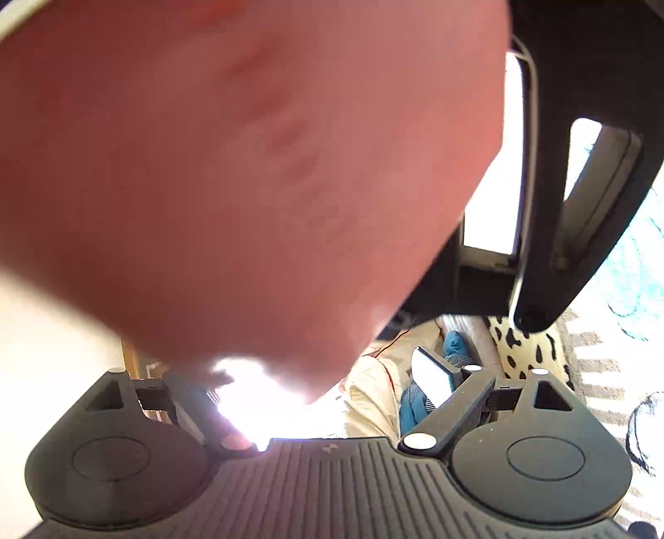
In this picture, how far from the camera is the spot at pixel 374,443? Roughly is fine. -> 59 mm
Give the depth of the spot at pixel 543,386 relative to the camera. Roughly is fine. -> 75 mm
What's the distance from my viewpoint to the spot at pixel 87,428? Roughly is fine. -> 49 mm
